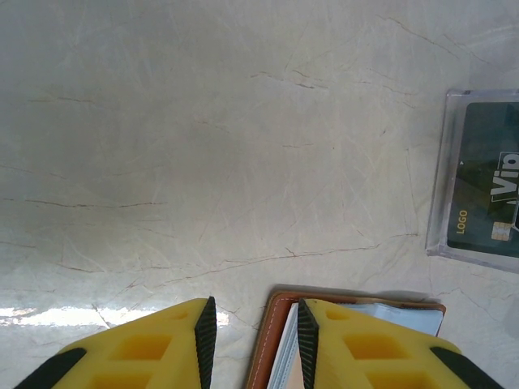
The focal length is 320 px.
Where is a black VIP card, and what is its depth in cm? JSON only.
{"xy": [483, 223], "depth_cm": 18.6}
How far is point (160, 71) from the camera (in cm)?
11.1
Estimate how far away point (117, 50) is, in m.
0.104
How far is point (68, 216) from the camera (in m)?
0.106
